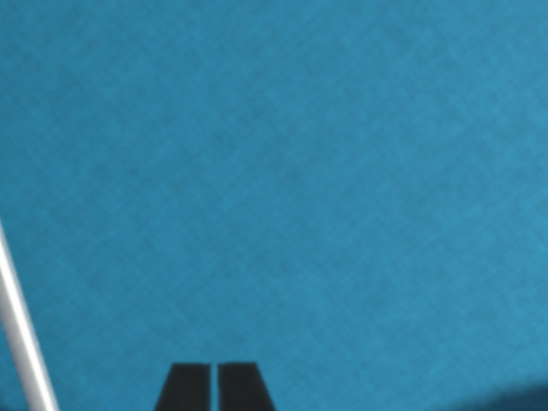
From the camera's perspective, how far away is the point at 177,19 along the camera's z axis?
0.562ft

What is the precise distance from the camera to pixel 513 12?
177mm

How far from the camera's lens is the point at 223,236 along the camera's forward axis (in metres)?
0.186

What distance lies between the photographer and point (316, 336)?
0.643 ft

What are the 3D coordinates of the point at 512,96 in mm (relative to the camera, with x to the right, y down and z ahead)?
(56, -25, 183)

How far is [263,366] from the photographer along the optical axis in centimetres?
19.7

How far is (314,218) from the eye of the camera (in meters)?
0.187

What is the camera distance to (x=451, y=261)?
0.193 metres

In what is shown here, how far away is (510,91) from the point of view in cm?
18.2

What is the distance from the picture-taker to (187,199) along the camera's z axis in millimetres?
183
